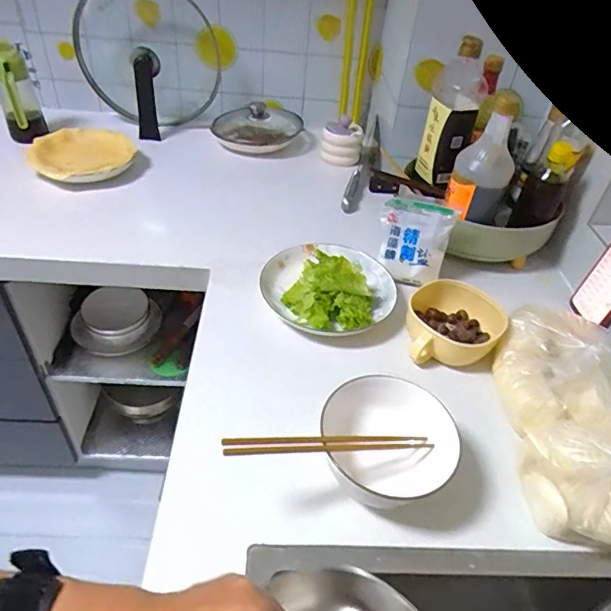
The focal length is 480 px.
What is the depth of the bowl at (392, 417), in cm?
53.0
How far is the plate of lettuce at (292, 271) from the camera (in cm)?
71.2
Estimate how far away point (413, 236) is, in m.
0.72
